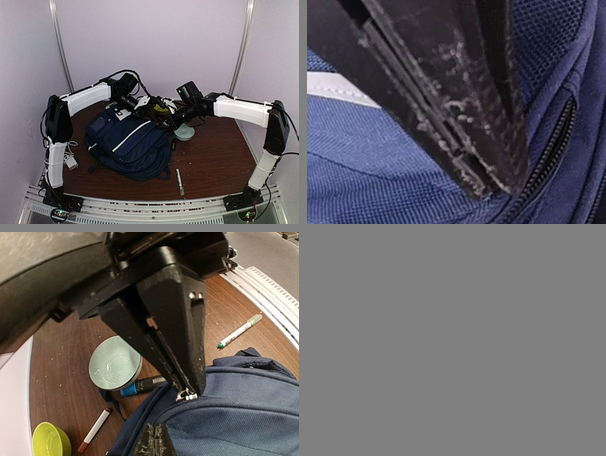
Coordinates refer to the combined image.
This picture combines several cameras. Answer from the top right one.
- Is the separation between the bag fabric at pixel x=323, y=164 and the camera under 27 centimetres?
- yes
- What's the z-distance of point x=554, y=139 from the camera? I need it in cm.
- 10.3 centimetres
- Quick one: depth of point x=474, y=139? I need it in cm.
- 7.1 centimetres
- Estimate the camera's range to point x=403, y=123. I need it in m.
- 0.073 metres
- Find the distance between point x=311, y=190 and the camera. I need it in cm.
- 10.7 centimetres
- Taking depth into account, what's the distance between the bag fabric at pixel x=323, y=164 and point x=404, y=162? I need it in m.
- 0.034 metres
